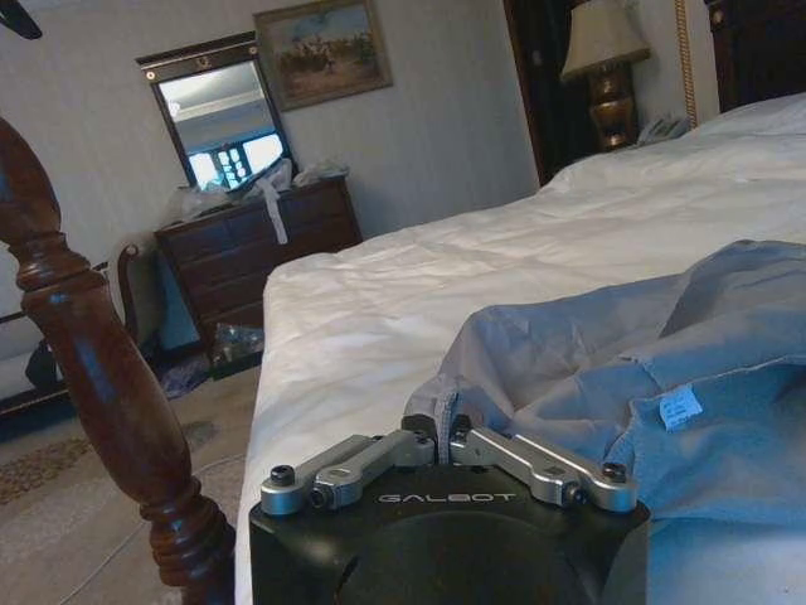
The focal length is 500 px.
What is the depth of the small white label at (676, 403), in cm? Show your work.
Real span ≈ 2.0 cm
Opposite edges: (671, 391), (686, 423)
Apparent span = sqrt((686 - 671)^2 + (423 - 391)^2) = 35 px
Depth = focal length * real span / apparent span = 500 * 2.0 / 35 = 28.6 cm
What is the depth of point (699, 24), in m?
2.220
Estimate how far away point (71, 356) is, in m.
0.569
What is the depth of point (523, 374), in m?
0.394
